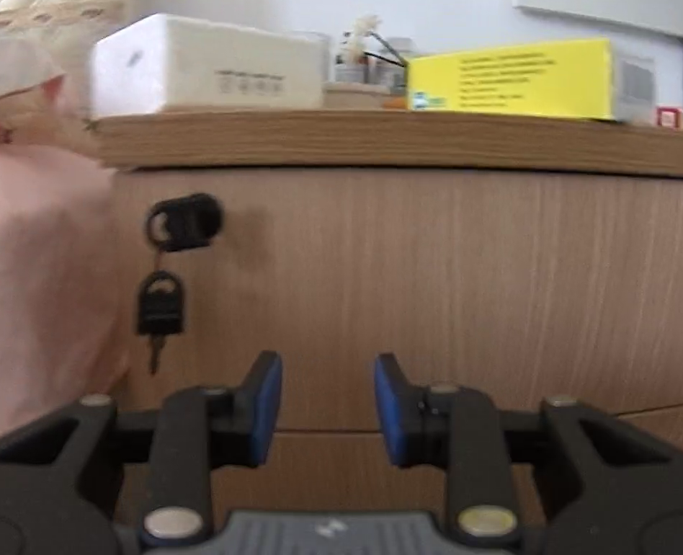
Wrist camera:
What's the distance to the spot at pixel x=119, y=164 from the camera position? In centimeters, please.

approx. 24.2 cm

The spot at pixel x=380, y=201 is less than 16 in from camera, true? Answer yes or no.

yes

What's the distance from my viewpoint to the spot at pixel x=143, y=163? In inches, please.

approx. 9.5 in

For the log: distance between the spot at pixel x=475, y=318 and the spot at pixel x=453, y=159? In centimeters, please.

approx. 8.4 cm

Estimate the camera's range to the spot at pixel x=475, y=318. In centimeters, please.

approx. 27.3 cm

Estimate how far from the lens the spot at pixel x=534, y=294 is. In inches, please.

approx. 10.6 in

